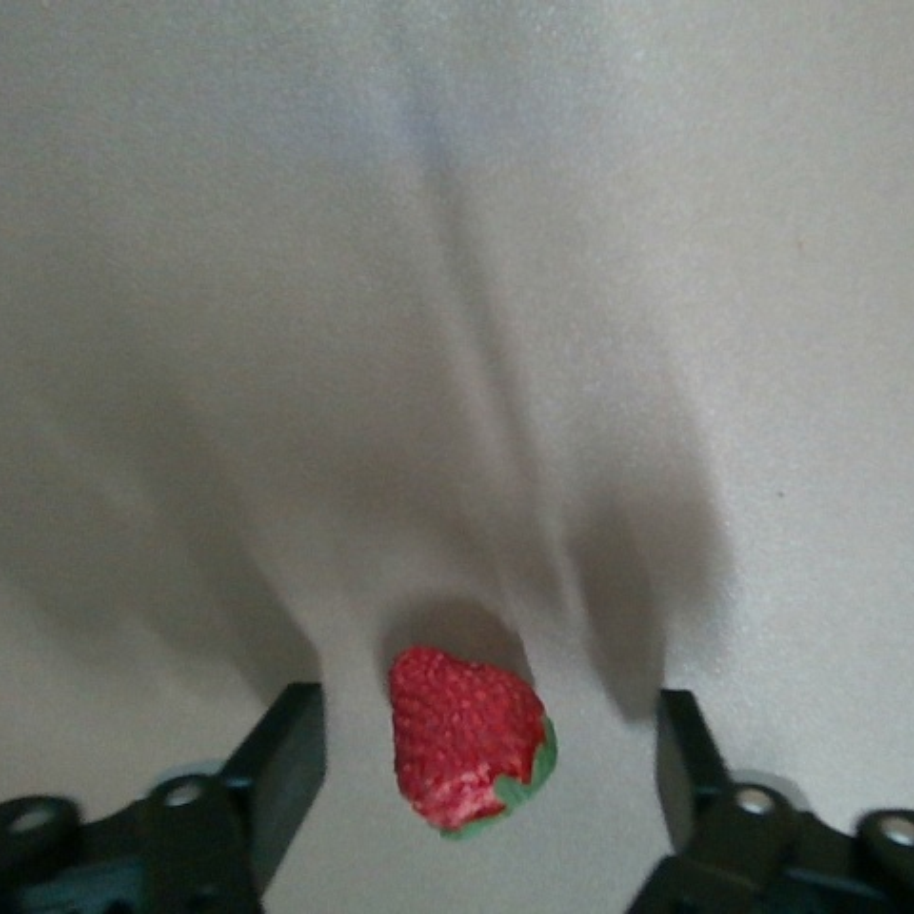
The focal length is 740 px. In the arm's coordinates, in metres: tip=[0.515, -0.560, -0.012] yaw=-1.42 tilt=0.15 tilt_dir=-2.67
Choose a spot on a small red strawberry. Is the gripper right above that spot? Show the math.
Small red strawberry: pixel (469, 724)
Going straight down, the gripper lands at: (491, 744)
Gap right in the image ~ -0.003 m
Gap up in the image ~ 0.022 m
Image right, in the arm's axes = (cos(yaw), sin(yaw)) = (cos(-1.42), sin(-1.42)) = (0.150, -0.989)
Image up, in the arm's axes = (-sin(yaw), cos(yaw)) = (0.989, 0.150)
Move = gap right * image right + gap up * image up = -0.003 * (0.150, -0.989) + 0.022 * (0.989, 0.150) = (0.021, 0.006) m
Target = tip + move = (0.515, -0.560) + (0.021, 0.006) = (0.536, -0.554) m
Distance to move = sqrt(0.021**2 + 0.006**2) = 0.022 m
Lined up (within 0.02 m)? 0.022 >= 0.02, so no
